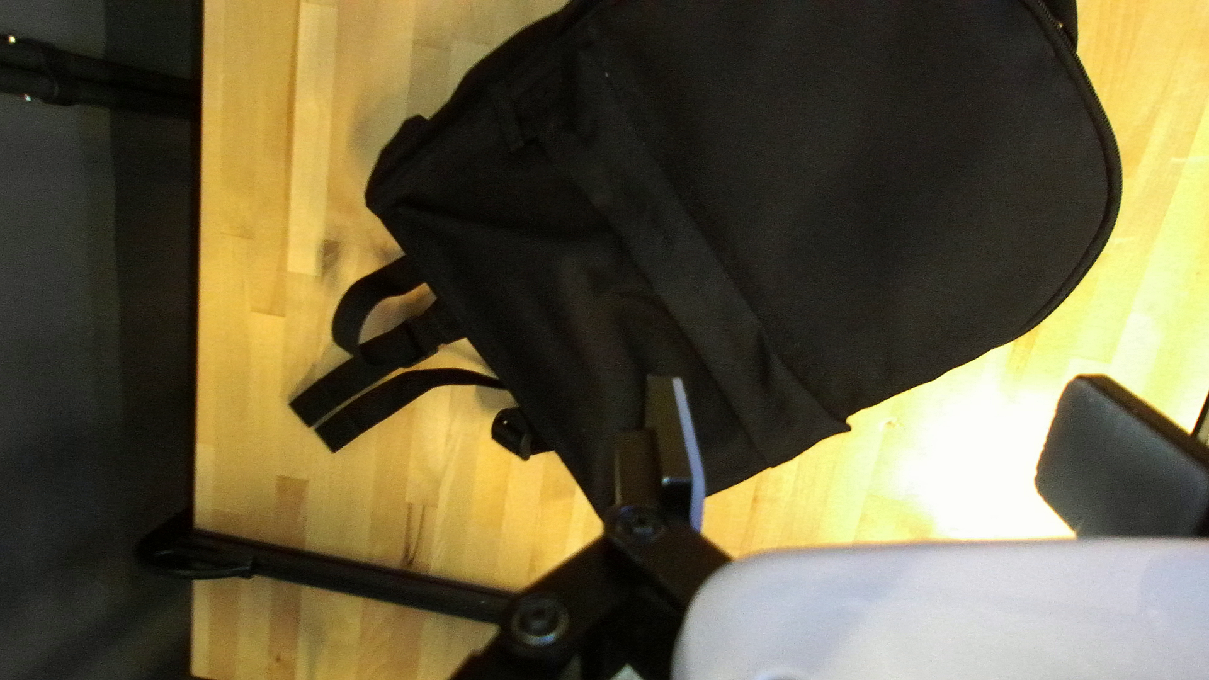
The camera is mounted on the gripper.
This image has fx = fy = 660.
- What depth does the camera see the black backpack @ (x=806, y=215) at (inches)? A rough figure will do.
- Roughly 15 inches
